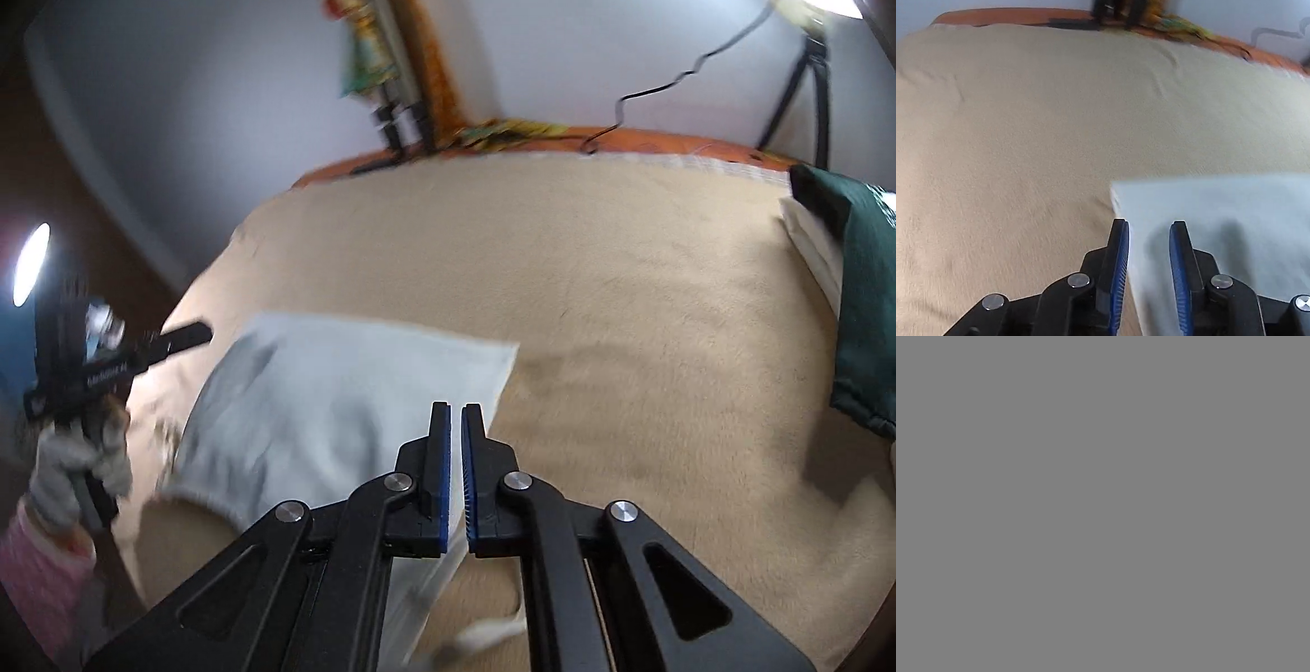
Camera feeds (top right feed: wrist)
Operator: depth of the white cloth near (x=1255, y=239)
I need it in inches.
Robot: 6.9
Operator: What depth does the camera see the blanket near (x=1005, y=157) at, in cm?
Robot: 20.4
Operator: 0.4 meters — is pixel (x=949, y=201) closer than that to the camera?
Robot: Yes.
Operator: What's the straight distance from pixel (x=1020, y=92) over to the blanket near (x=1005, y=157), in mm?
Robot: 78
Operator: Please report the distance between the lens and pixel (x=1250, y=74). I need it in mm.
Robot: 367
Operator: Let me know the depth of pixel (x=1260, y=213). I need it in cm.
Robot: 19.5
